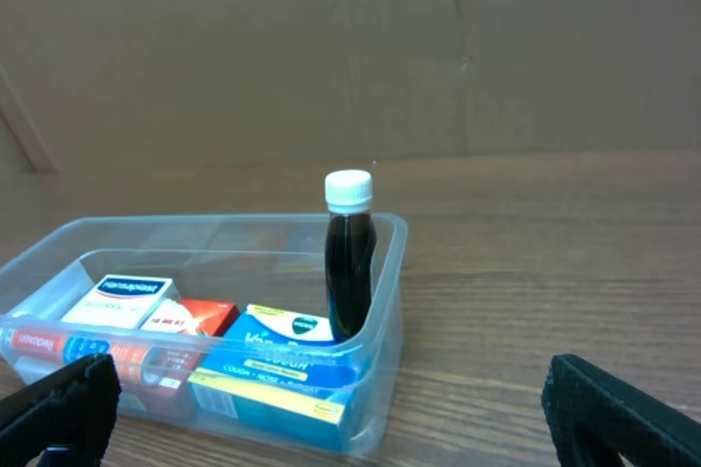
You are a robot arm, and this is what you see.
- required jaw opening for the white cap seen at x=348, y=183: 1.1in
